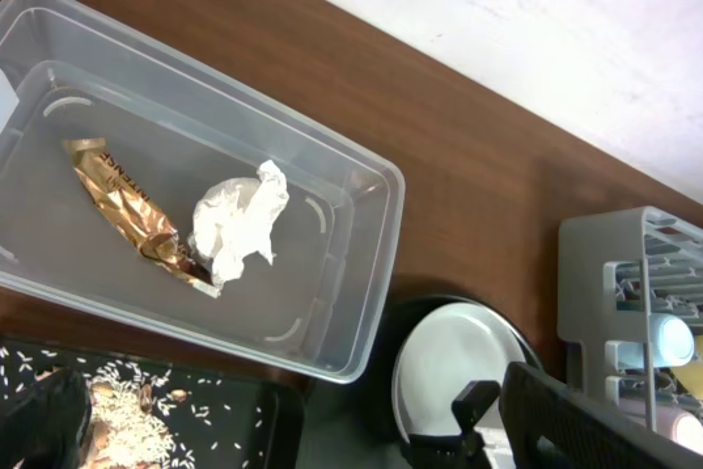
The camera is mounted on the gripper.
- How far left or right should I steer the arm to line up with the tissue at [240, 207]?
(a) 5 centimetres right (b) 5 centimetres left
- b
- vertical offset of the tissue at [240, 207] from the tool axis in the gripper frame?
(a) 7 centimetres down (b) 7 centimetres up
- a
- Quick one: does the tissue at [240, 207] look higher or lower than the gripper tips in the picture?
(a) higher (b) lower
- a
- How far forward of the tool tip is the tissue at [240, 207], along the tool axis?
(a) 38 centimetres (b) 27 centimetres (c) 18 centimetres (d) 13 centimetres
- b
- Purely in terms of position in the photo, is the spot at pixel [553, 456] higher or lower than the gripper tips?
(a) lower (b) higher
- a
